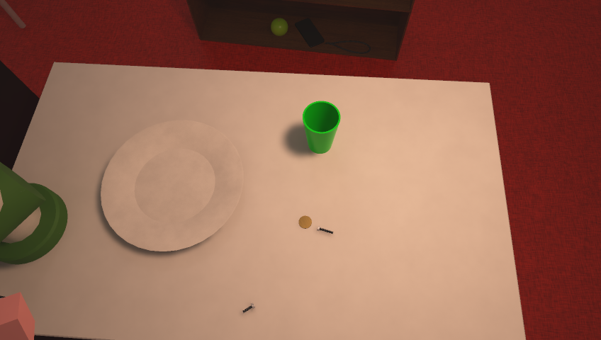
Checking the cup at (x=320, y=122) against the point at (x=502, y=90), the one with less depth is the cup at (x=320, y=122).
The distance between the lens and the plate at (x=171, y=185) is 77.0 cm.
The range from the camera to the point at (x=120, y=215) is 73.7 cm.
